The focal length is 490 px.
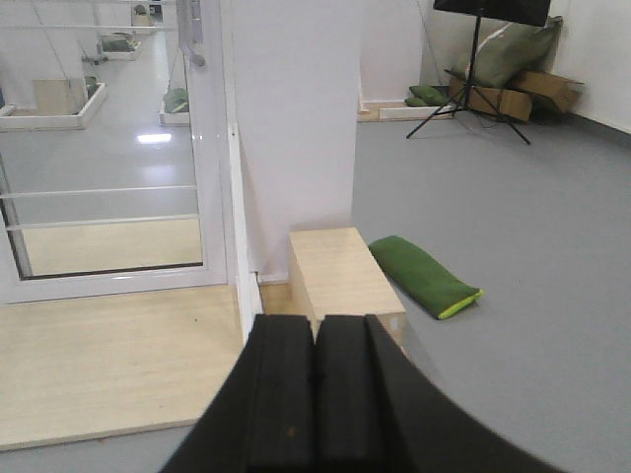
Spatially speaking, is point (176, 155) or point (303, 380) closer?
point (303, 380)

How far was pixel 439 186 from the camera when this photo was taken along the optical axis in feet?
8.831

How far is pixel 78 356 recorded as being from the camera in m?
1.384

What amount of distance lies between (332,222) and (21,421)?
104.8 cm

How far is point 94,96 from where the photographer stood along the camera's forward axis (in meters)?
1.421

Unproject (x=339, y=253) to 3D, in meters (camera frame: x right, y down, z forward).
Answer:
(0.073, 0.108, 1.534)

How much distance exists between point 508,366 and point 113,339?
1.152 meters

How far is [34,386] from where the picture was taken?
1.279 m

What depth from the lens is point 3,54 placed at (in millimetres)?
1336

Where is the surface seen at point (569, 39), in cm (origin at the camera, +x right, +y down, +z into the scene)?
(195.7, -139.2, 383.0)

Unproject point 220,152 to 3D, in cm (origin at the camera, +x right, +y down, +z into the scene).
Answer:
(-30.0, -21.1, 153.4)

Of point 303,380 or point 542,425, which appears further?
point 542,425

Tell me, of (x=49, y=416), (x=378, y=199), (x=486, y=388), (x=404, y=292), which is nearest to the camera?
(x=49, y=416)

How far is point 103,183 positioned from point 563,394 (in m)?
1.455

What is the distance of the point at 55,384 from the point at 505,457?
146.1 cm

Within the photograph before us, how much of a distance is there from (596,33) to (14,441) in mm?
4095

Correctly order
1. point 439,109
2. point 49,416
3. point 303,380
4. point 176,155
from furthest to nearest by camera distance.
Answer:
point 439,109
point 176,155
point 49,416
point 303,380

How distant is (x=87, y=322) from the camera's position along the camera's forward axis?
152.1 cm

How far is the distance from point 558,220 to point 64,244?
2079 mm

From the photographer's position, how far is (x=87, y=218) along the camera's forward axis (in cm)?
155.1

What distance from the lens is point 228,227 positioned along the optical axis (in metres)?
1.641

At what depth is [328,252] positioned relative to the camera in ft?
5.048

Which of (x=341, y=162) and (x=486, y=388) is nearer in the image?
(x=486, y=388)
